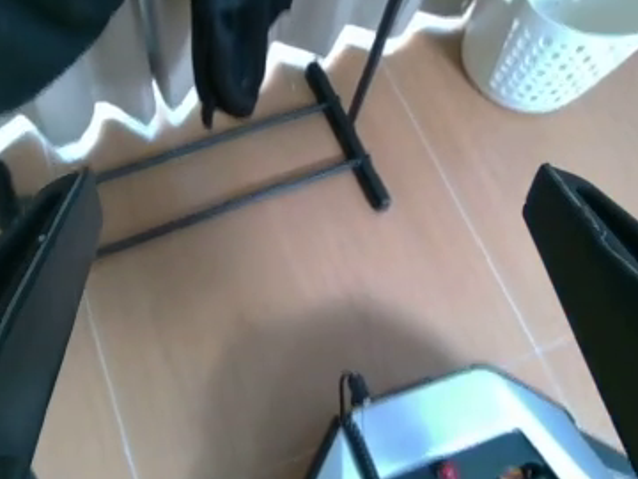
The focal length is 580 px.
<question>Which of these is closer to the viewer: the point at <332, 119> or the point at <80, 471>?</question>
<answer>The point at <80, 471></answer>
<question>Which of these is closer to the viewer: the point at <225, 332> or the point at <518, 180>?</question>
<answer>The point at <225, 332></answer>
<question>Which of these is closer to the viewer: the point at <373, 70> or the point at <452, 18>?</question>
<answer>The point at <373, 70></answer>
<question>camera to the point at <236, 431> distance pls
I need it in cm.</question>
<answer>108.4 centimetres</answer>
